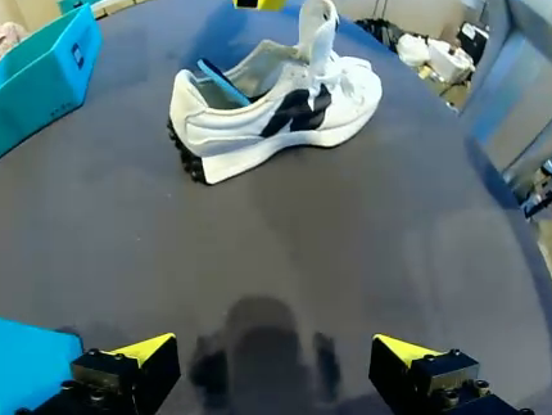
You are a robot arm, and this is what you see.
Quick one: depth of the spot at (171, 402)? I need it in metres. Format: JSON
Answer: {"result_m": 0.190}
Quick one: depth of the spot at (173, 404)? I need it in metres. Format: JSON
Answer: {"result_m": 0.189}
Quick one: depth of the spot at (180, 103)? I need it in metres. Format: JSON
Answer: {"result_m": 0.231}
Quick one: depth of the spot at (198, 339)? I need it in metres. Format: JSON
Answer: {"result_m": 0.222}
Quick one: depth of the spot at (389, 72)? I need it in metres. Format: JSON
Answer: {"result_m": 0.449}
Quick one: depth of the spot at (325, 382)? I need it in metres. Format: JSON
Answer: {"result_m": 0.207}
